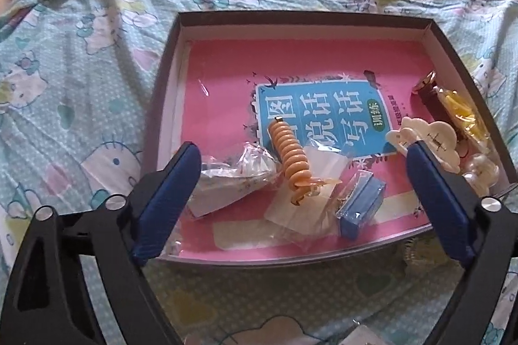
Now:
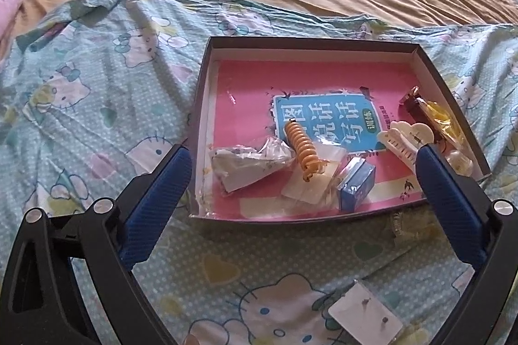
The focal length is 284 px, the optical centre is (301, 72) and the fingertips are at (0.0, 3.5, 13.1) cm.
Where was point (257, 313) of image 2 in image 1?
out of view
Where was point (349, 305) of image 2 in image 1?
out of view
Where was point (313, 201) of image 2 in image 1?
[305, 230]
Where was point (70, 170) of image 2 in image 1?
[25, 184]
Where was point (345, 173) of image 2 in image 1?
[347, 194]
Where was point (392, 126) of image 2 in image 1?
[404, 124]
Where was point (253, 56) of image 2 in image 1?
[231, 34]
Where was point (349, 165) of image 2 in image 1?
[352, 183]
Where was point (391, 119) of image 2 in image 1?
[402, 113]
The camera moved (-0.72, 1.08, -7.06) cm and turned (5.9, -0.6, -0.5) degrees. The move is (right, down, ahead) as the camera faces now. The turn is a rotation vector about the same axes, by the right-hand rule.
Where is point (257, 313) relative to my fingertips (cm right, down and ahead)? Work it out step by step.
Same point in image 1: out of view, so can't triangulate
Depth ≈ 16.0 cm
Right of the camera ≈ -3.5 cm
Down from the camera ≈ 19.0 cm
From the fingertips = (right, down, depth) - fingertips = (-3.5, 19.0, 16.0) - (0.0, 3.5, 13.1) = (-3.5, 15.5, 2.9) cm
Between the fingers? no
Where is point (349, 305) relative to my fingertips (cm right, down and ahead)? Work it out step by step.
Same point in image 1: out of view, so can't triangulate
Depth ≈ 16.5 cm
Right of the camera ≈ 3.7 cm
Down from the camera ≈ 18.4 cm
From the fingertips = (right, down, depth) - fingertips = (3.7, 18.4, 16.5) - (0.0, 3.5, 13.1) = (3.7, 14.9, 3.4) cm
Between the fingers? no
